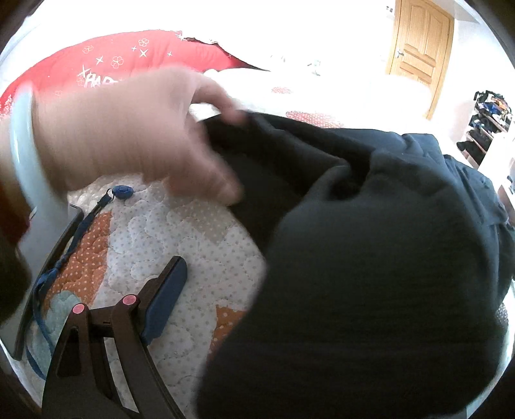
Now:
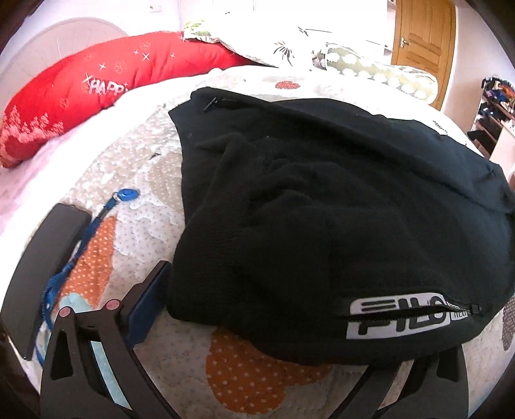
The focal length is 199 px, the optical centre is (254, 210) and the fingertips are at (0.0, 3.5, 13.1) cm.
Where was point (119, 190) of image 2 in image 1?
[114, 187]
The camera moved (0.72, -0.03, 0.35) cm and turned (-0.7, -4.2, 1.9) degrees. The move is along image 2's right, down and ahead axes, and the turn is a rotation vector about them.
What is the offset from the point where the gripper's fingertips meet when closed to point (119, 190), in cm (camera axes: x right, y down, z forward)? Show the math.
Match in image 1: (114, 187)
Lens distortion: too large to triangulate
Depth by eye ≈ 14.3 cm
Right of the camera ≈ -11.7 cm
Down from the camera ≈ -1.7 cm
Offset = (right, down, depth) - fingertips = (-11.7, -1.7, 14.3) - (0.0, 3.5, 13.1) = (-11.7, -5.2, 1.2) cm
Would closing now pinch that exact spot? no
